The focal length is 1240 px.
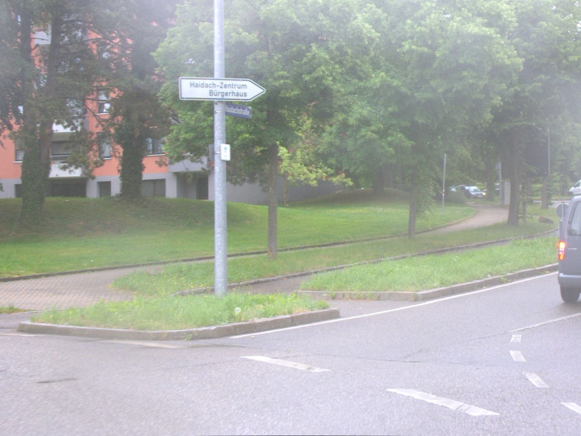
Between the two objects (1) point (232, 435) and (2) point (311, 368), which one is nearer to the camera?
(1) point (232, 435)

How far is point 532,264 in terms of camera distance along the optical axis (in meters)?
26.5

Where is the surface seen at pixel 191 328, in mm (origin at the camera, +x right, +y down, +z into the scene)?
(-1275, 1415, 15985)

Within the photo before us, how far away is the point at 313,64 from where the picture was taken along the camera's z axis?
3090 cm

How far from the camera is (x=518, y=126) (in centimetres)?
4605

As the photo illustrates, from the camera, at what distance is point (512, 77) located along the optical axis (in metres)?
38.7

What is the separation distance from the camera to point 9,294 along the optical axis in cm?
2692

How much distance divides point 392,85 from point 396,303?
55.9 feet

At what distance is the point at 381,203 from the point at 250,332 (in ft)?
180

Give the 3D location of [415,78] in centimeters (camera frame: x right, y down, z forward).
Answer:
(390, -431, 3867)

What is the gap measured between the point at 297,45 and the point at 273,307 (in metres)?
15.3

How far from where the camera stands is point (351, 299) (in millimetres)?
22911

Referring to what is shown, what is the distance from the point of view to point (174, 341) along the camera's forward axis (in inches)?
618

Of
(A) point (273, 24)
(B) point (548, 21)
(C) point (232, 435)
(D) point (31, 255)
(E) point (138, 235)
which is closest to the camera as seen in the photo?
(C) point (232, 435)

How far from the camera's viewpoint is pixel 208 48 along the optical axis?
32.3 m

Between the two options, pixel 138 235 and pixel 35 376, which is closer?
pixel 35 376

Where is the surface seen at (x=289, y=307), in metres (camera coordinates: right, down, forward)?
(-0.01, 1.28, 17.85)

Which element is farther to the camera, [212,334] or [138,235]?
[138,235]

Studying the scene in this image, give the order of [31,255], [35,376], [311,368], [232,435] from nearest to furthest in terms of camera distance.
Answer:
1. [232,435]
2. [35,376]
3. [311,368]
4. [31,255]

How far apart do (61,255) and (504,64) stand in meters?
14.1

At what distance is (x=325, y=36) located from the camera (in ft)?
105

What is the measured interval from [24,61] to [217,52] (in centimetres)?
995

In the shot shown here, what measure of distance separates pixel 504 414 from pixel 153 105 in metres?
32.7
